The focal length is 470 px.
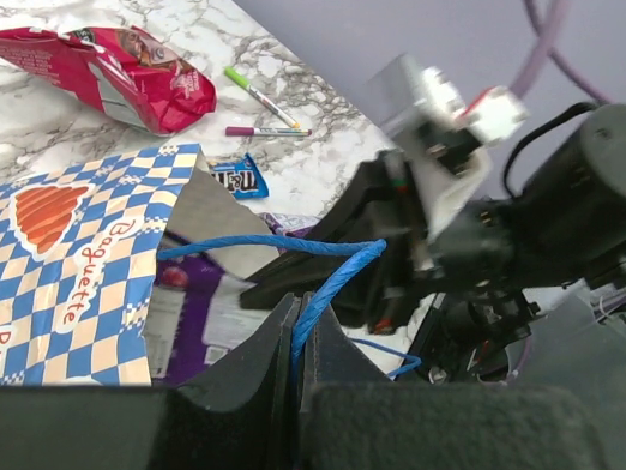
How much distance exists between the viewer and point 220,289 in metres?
0.296

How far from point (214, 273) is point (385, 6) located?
0.619 metres

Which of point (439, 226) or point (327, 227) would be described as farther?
point (327, 227)

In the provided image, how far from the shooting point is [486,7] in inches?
26.47

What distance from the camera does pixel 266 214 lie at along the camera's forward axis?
2.001 feet

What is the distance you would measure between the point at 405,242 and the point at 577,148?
0.087m

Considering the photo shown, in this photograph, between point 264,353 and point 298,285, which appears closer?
point 264,353

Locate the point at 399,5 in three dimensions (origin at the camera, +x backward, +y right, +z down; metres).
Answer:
(-0.731, 0.135, -0.357)

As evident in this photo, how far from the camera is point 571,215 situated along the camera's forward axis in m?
0.216

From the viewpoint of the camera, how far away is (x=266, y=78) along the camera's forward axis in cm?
76.4

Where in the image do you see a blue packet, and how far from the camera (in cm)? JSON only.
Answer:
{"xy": [235, 175], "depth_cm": 60.2}

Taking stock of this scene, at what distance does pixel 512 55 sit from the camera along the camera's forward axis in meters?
0.690

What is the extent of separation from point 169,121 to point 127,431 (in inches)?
24.57

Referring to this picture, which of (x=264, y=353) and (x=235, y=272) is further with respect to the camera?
(x=235, y=272)

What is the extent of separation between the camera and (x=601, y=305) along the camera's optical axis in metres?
0.834

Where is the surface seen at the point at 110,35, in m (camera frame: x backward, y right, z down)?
(-0.565, -0.240, -0.237)

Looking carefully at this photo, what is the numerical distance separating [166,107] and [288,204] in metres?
0.200

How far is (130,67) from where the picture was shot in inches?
22.30
